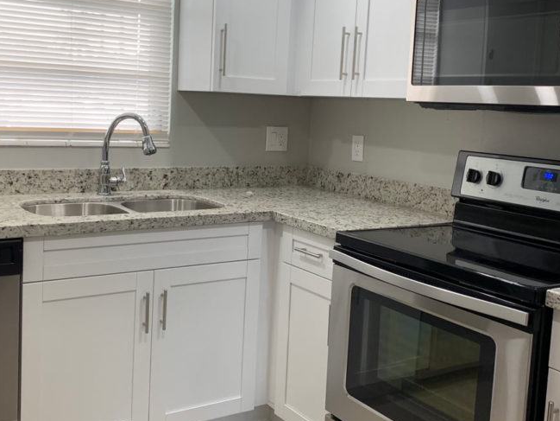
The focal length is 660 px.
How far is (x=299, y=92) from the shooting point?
115 inches

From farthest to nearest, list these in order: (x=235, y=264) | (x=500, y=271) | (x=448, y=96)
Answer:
(x=235, y=264), (x=448, y=96), (x=500, y=271)

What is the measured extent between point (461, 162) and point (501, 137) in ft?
0.55

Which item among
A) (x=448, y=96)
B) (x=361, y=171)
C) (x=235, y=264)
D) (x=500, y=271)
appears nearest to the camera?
(x=500, y=271)

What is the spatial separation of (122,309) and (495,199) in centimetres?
133

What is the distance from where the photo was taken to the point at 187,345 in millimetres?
2466

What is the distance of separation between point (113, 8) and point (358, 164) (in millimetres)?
1290

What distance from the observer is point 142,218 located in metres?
2.28

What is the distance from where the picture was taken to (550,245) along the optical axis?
2.11 m

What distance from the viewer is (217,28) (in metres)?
2.69

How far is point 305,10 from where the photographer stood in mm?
2861

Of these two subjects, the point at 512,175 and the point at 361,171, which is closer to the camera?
the point at 512,175

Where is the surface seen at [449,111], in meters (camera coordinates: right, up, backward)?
(0.66, 0.39, -2.61)

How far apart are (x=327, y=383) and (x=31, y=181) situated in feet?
4.59

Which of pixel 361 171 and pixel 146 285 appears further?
pixel 361 171

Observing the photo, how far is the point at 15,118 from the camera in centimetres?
260

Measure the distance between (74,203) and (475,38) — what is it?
1606 mm

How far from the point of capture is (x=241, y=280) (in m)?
2.57

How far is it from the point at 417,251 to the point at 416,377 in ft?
1.17

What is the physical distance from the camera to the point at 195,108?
9.90 feet

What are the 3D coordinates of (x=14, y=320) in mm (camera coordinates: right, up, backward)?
(-841, -347, -2074)

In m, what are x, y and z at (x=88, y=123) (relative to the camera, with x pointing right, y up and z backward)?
(-0.82, 0.37, -2.77)

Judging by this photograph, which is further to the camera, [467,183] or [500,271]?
[467,183]
